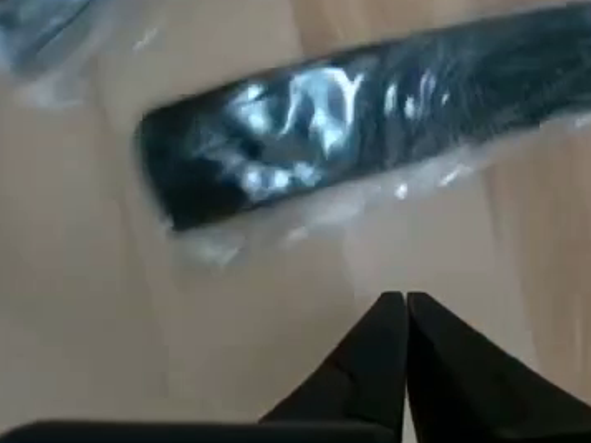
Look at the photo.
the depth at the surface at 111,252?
Maybe 4.6 inches.
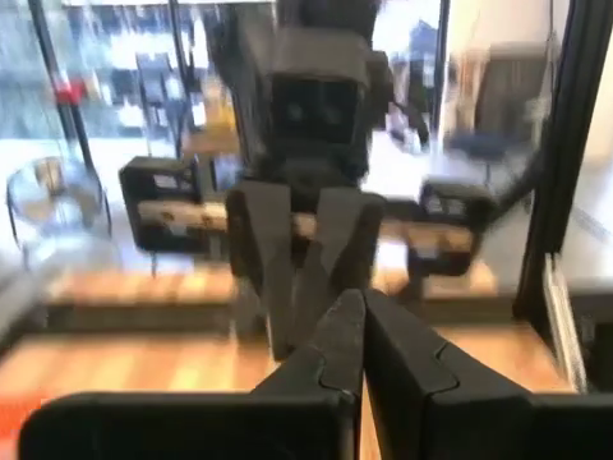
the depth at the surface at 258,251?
Maybe 7.0 inches.
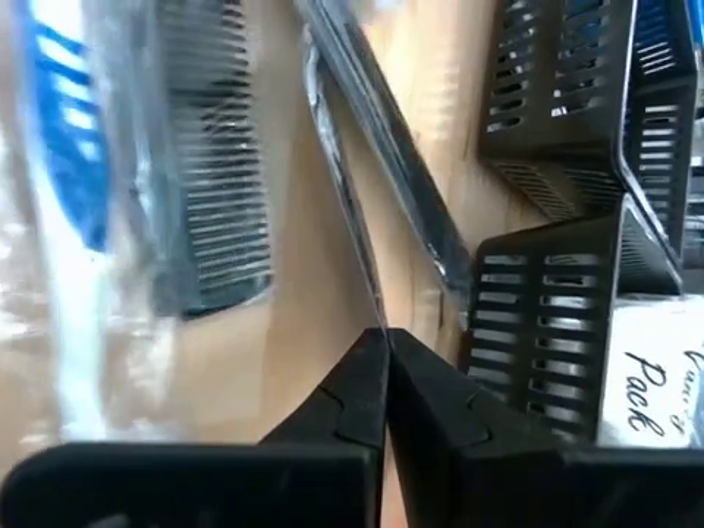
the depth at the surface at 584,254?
Maybe 6.4 inches.
